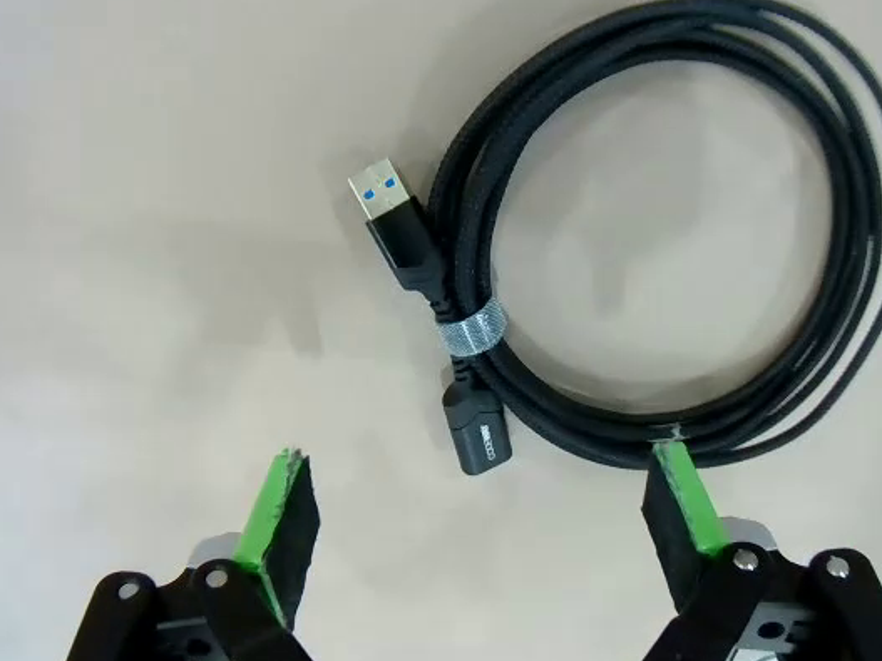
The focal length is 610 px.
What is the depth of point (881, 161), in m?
0.170
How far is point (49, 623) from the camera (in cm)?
22.2
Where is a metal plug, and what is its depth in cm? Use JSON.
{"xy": [385, 198], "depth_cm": 14.7}
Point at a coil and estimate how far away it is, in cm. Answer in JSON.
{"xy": [700, 30], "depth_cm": 13.6}
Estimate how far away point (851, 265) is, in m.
0.176
